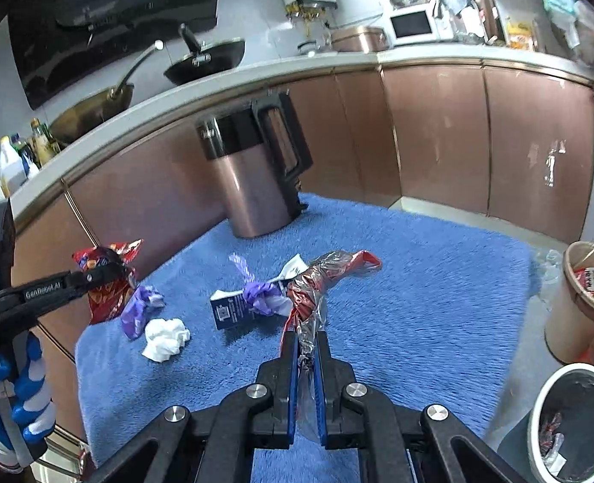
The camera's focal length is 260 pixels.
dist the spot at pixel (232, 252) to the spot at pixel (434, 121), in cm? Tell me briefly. roughly 94.2 cm
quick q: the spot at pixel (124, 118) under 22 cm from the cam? No.
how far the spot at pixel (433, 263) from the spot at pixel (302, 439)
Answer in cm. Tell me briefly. approx 25.0 cm
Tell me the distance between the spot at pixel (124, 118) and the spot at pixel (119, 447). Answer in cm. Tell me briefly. ~58.3 cm
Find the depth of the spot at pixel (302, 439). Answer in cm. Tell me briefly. Around 17.0 cm.
